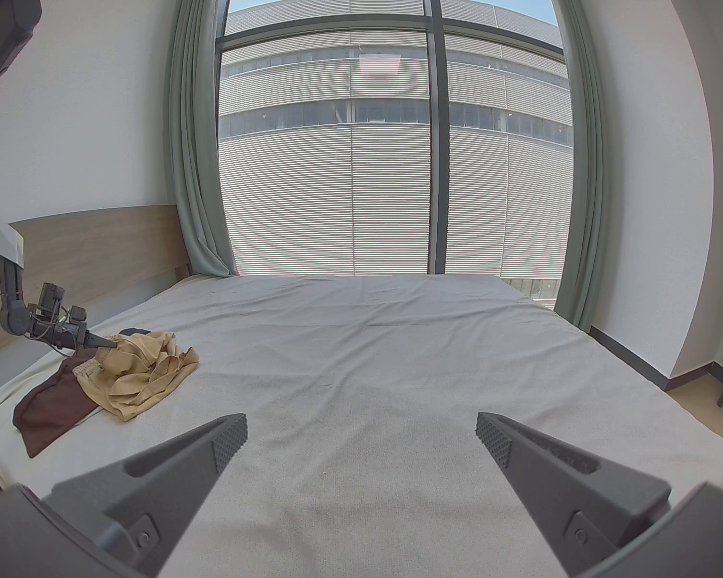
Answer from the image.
Question: Guess how far pixel <196, 322> is from the lens.
Answer: 80.5 centimeters

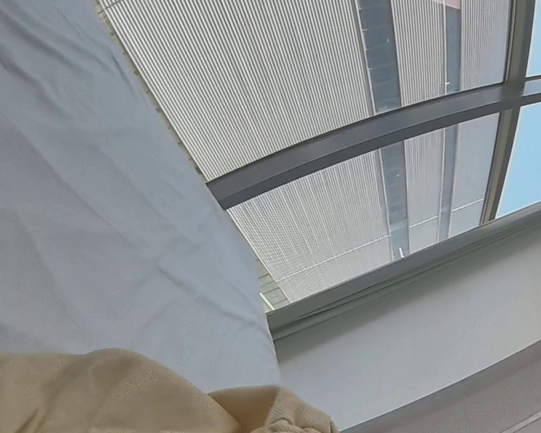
Question: Guess how far pixel <256, 283> is from the lens.
Answer: 147.4 centimeters

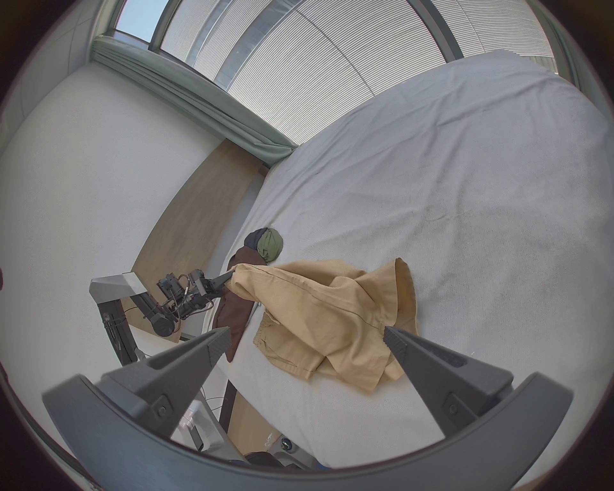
Question: Guess how far pixel <372, 342> is from the lens.
Answer: 19.3 centimeters

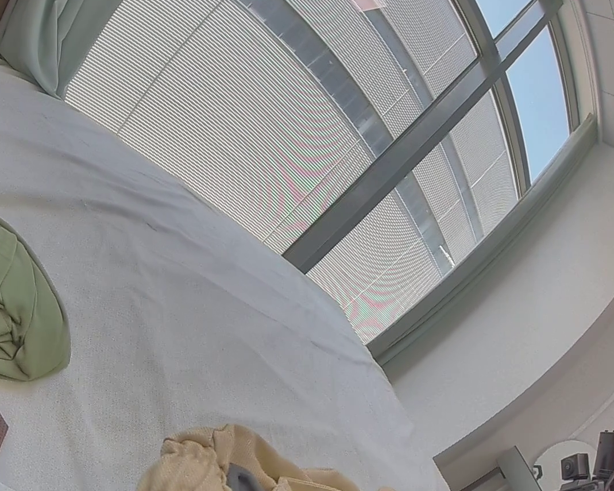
Question: Guess how far pixel <248, 389> is from the lens.
Answer: 35.2 centimeters

